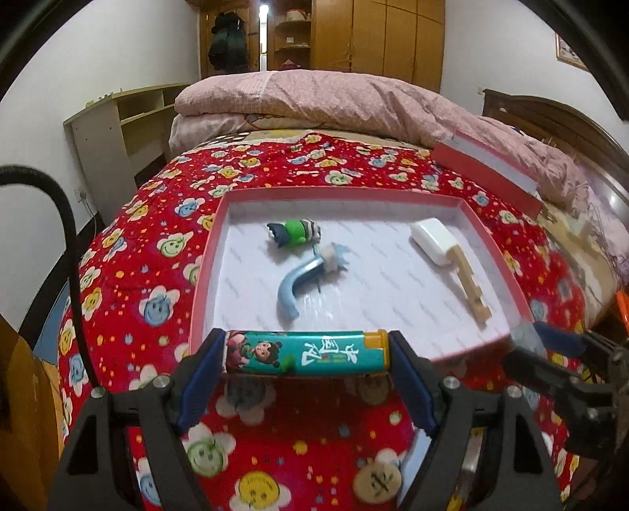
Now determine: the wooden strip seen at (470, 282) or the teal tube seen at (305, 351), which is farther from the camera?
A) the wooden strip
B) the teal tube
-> A
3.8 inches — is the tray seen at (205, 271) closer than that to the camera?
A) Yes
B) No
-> B
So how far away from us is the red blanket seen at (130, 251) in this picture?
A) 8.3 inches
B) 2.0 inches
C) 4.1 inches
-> A
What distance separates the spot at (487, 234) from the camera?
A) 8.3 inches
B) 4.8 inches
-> A
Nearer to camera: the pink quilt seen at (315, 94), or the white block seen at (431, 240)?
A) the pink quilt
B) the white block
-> B
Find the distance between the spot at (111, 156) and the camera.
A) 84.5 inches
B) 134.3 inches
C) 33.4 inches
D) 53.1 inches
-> C
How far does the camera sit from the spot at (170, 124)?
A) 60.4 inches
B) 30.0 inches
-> A
